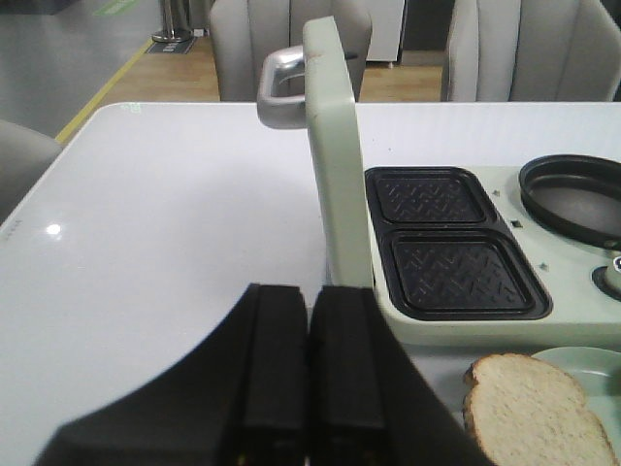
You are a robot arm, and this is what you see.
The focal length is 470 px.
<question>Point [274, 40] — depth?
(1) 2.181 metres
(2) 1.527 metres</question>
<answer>2</answer>
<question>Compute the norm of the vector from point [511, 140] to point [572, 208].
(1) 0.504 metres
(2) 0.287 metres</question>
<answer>2</answer>
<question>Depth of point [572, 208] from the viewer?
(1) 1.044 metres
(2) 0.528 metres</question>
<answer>2</answer>
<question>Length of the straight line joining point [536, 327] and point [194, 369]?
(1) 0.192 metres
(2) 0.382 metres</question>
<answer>2</answer>
